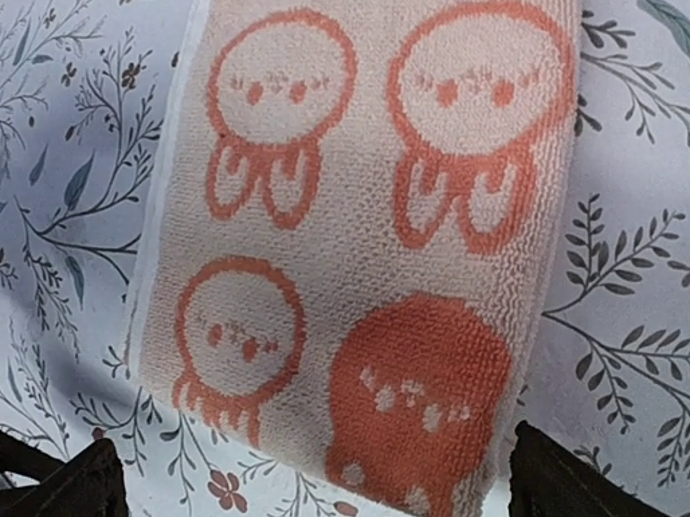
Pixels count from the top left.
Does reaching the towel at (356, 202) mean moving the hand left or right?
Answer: right
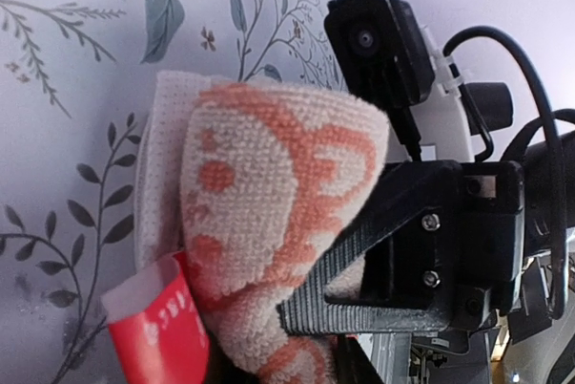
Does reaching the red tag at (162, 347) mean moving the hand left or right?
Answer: left
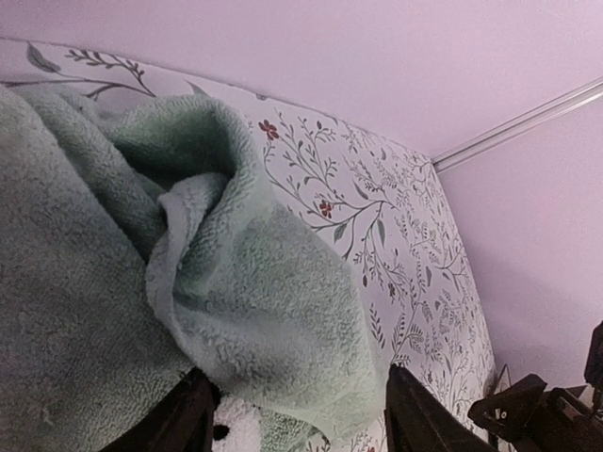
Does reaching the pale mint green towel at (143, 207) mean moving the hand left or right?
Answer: left
